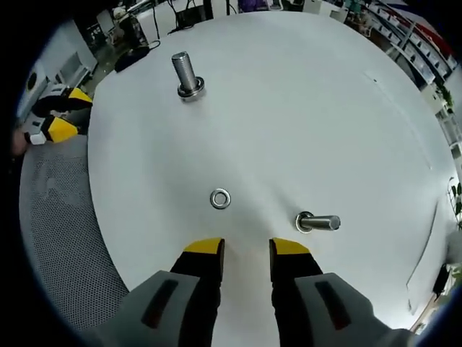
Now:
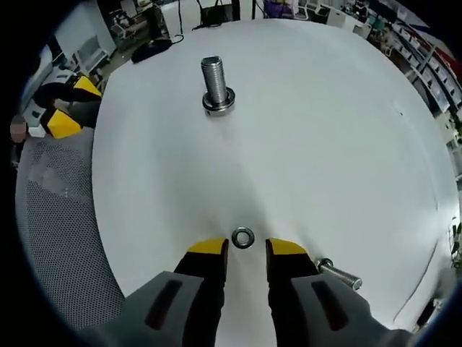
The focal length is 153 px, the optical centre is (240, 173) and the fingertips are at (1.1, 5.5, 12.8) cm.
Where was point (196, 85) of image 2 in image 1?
[172, 80]
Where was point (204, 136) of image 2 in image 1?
[181, 120]
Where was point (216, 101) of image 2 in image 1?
[188, 88]
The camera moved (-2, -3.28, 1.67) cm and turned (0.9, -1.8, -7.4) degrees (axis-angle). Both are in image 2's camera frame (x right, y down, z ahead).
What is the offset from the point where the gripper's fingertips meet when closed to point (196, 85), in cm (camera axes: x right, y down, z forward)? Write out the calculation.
Same point in image 1: (172, 80)
Lens distortion: too large to triangulate
Depth ≈ 18.5 cm
Right of the camera ≈ -6.2 cm
Down from the camera ≈ -12.4 cm
From the fingertips = (right, down, depth) − fingertips = (-6.2, -12.4, 18.5) − (1.1, 5.5, 12.8) = (-7.3, -17.9, 5.7) cm
Between the fingers? no
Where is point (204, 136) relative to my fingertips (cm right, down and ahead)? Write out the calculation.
Same point in image 1: (181, 120)
Lens distortion: too large to triangulate
Depth ≈ 15.6 cm
Right of the camera = (x − centre x) × depth / focal length = (204 − 240) × 15.6 / 153 = -3.7 cm
Down from the camera = (y − centre y) × depth / focal length = (136 − 173) × 15.6 / 153 = -3.8 cm
From the fingertips = (right, down, depth) − fingertips = (-3.7, -3.8, 15.6) − (1.1, 5.5, 12.8) = (-4.8, -9.3, 2.8) cm
Between the fingers? no
